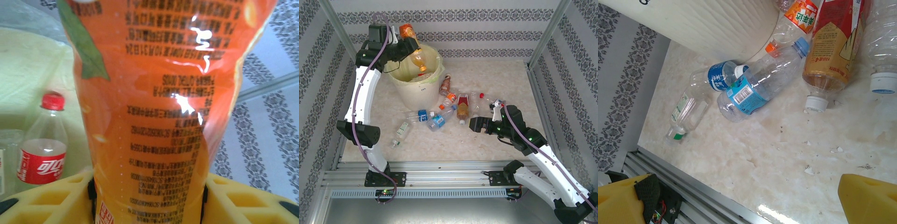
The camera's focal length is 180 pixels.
Input: Right or left: which way to slide the gripper toward the amber-filled red-labelled bottle @ (833, 42)?
Output: right
Input: Give me the side offset to the blue-labelled bottle @ (752, 86), measured from the fingertips. Use inches.
Output: right: 0.3 inches
Input: From the fingertips, how far forward (along the gripper axis) is the blue-labelled bottle @ (752, 86)? Use inches.
Output: approximately 9.4 inches
Input: what's the forward distance to the amber-filled red-labelled bottle @ (833, 42) from the fingertips along the tool axis
Use inches.
Output: approximately 7.8 inches
